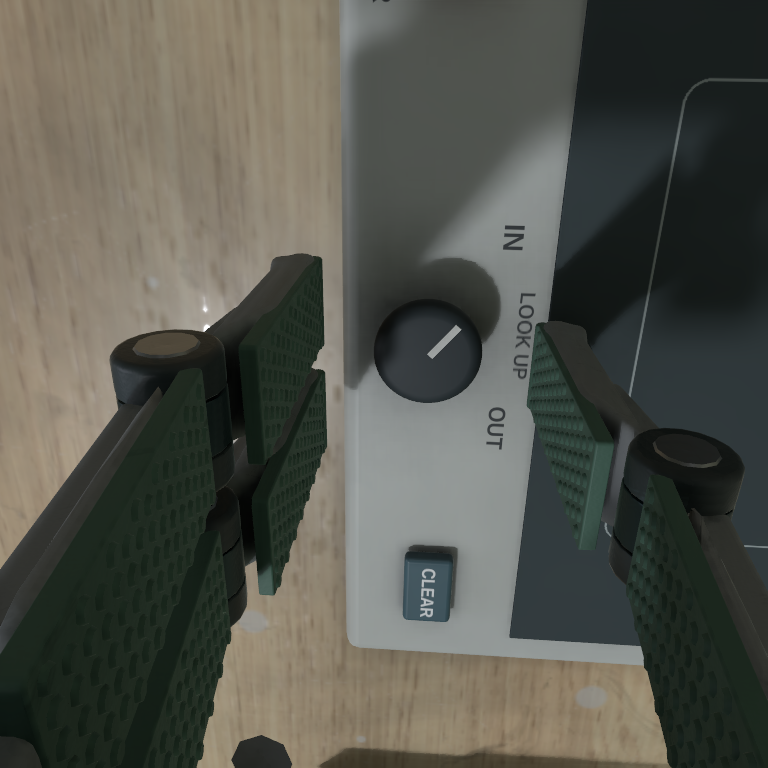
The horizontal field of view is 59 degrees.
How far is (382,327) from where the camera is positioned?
0.195 meters

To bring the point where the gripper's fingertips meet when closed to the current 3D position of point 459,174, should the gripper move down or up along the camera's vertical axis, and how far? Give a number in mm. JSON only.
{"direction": "up", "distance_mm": 63}

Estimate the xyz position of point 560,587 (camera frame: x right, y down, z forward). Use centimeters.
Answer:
(6.6, 7.6, 25.1)

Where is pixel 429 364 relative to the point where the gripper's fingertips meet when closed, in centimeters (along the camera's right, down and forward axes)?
(0.2, -0.8, 2.0)

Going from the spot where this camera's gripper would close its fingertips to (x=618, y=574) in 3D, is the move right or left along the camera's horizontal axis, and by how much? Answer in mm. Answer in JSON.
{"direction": "right", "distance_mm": 35}

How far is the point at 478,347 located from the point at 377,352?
0.029 m

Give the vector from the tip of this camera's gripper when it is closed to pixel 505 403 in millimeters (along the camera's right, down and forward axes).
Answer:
(29, 4, 47)

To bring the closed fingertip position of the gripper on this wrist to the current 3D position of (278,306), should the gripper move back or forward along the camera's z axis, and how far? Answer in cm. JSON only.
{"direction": "back", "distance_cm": 3.0}

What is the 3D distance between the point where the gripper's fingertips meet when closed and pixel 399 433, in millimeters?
57

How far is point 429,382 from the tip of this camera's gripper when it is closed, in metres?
0.023

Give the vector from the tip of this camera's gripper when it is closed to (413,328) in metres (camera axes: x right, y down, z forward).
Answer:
(-0.003, -0.019, 0.016)

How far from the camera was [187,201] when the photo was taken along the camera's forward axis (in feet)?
0.731

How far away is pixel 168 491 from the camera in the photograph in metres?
0.095

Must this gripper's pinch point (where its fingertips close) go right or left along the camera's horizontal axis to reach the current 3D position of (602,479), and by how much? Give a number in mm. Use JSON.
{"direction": "right", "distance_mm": 32}

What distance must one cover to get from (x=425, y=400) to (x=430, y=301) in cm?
3.0

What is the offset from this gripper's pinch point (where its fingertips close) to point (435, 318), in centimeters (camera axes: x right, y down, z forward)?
(0.3, -2.1, 1.4)

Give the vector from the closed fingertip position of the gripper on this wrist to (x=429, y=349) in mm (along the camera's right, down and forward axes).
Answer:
(2, -13, 18)

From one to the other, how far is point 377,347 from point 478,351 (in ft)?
0.096

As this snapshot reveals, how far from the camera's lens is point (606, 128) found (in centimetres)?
18.4

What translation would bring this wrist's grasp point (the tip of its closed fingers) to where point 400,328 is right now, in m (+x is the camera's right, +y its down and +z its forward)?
(-0.006, -0.019, 0.016)
